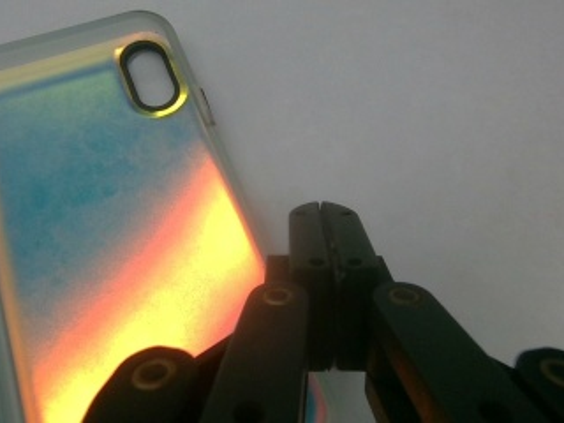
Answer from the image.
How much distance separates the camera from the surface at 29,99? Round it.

Roughly 0.13 m

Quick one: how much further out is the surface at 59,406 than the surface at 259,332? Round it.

Roughly 0.04 m

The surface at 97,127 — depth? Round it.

Roughly 0.13 m

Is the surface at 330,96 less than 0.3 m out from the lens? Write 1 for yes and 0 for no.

1

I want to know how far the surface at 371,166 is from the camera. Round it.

Roughly 0.13 m

